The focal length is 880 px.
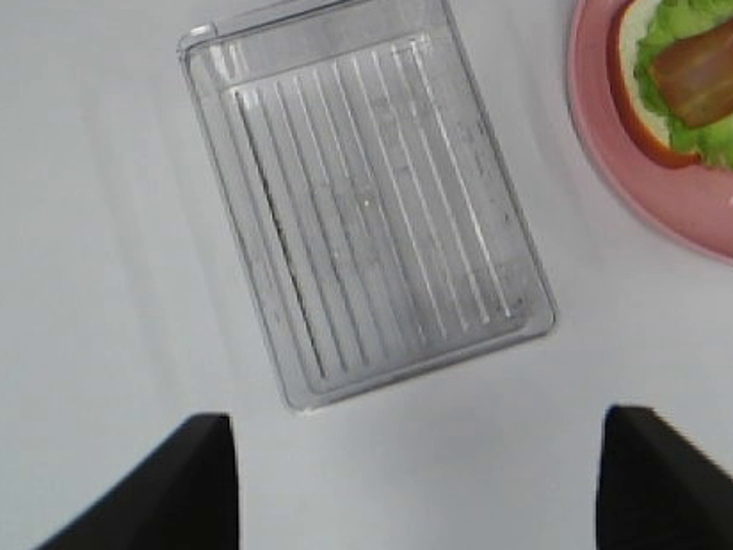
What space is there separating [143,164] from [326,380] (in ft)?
0.488

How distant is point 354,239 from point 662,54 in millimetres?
182

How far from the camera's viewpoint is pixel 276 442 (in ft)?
1.459

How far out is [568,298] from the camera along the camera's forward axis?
449mm

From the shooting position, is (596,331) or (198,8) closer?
(596,331)

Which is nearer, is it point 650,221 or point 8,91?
point 650,221

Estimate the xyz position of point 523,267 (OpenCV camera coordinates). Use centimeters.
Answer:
(8.2, -0.4, 45.1)

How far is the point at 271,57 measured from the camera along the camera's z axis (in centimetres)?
47.3

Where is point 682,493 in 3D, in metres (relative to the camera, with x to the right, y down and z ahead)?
(0.033, 0.023, 0.092)

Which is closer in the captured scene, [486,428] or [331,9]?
[486,428]

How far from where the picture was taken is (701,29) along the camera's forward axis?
43.3cm

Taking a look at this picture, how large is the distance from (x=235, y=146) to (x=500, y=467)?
0.215 m

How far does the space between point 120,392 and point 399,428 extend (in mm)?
141

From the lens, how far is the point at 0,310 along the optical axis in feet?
1.507

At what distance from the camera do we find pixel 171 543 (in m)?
0.093

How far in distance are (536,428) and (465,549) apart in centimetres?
6.8

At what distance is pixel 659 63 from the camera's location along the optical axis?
1.414 feet

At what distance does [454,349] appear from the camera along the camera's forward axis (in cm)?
44.7

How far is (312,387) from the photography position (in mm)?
448

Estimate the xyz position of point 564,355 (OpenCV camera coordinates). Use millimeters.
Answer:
(101, 41, 445)
